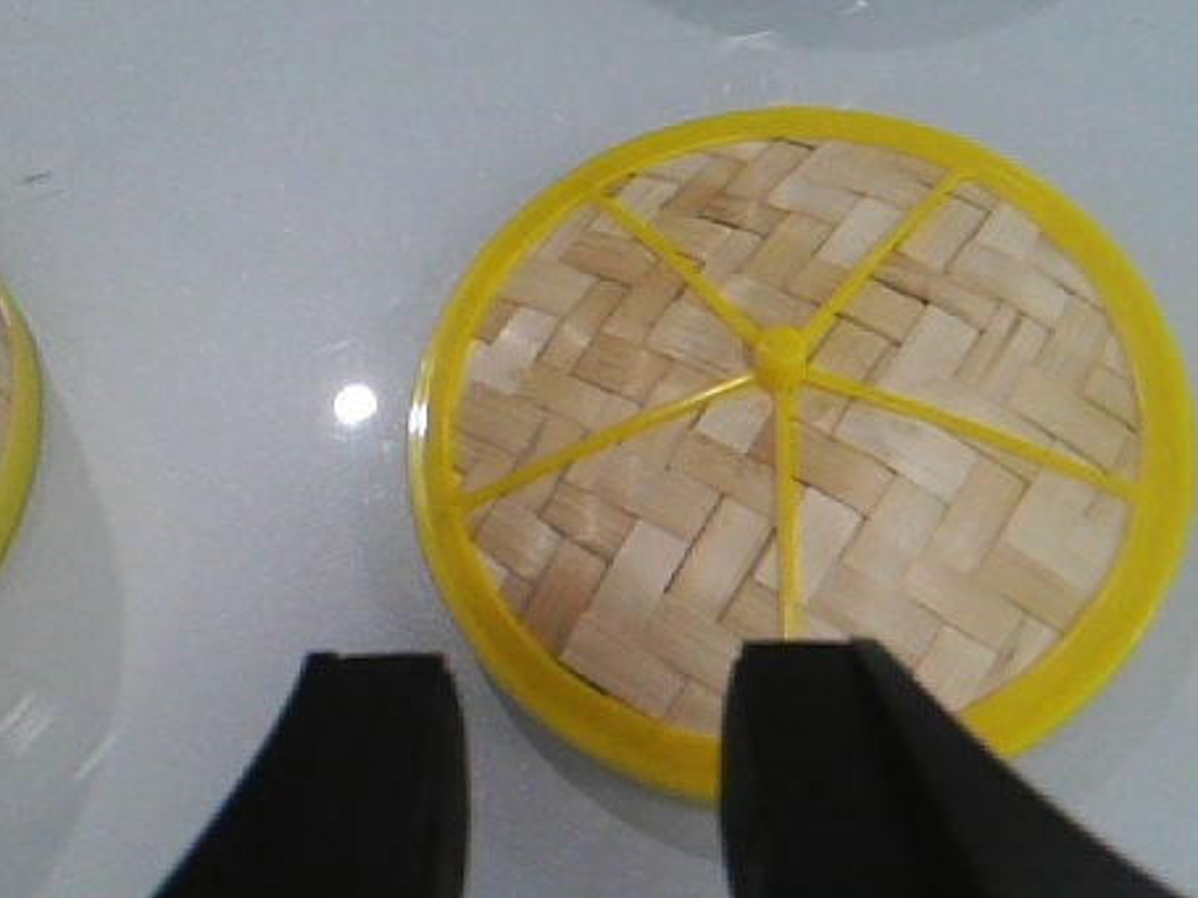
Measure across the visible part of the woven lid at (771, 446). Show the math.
True size ≈ 21.7 cm
Edges: (414, 500), (1182, 385)
Size in pixels = √((1182 - 414)² + (500 - 385)²) = 777 px
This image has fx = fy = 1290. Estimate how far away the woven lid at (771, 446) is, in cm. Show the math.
Depth = focal length × true size / size in pixels = 1290 × 21.7 / 777 = 36.0 cm
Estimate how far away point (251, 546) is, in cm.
39.1
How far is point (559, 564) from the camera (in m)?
0.35
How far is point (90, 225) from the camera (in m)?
0.46
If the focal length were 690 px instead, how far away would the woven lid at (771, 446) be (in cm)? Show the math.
Depth = focal length × true size / size in pixels = 690 × 21.7 / 777 = 19.3 cm
